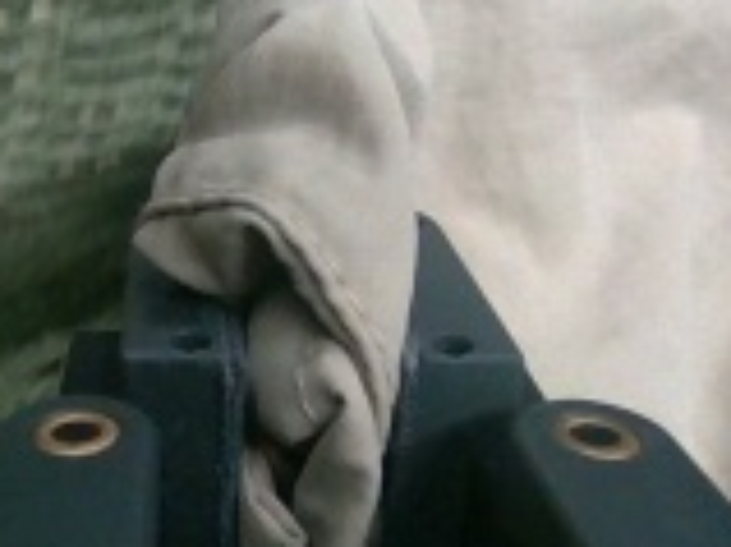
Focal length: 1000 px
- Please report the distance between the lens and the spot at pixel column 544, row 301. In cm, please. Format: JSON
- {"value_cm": 16}
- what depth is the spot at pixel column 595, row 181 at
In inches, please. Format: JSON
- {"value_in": 7}
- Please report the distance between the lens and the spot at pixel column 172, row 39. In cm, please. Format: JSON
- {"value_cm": 21}
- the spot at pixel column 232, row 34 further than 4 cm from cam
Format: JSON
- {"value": true}
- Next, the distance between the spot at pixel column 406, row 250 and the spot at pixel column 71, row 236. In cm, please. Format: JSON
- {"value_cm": 15}
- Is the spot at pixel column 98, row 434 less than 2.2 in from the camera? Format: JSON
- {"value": false}
